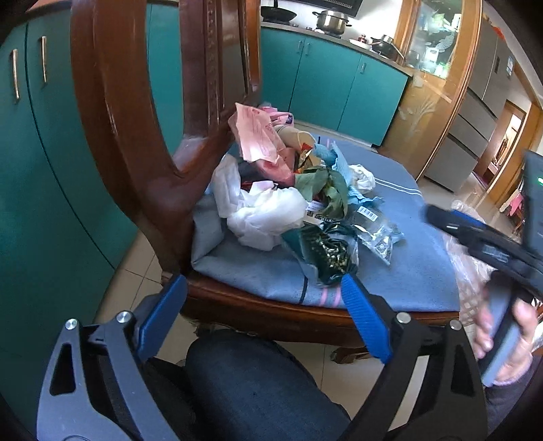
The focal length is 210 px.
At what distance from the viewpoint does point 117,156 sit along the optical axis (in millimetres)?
84

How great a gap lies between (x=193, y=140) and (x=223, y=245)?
0.114 m

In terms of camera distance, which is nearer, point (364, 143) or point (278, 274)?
point (278, 274)

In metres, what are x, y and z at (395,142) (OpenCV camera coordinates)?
(1.052, -0.603, 1.324)

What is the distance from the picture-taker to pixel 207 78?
0.523 ft

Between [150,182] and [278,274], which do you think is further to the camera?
[278,274]

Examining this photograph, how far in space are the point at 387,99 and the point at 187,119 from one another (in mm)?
1730

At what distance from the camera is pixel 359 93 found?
127.0 cm

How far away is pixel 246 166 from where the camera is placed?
22.9 cm

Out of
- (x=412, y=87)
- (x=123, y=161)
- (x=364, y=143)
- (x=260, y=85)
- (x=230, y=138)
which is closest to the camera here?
(x=123, y=161)

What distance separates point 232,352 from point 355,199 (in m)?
0.270

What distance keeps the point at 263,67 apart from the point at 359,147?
1283mm

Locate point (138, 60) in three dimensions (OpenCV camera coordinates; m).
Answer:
(-0.065, -0.082, 0.070)

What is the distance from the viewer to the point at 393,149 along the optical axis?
4.440ft

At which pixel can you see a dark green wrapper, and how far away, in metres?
[326, 254], 0.182 metres

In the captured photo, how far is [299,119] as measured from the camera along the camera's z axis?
155.7cm

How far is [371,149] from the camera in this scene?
1592mm

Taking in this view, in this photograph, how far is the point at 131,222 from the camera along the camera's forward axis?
589 mm

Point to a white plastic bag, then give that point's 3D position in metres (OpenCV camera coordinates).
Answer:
[268,210], at (0.005, -0.007, 0.185)
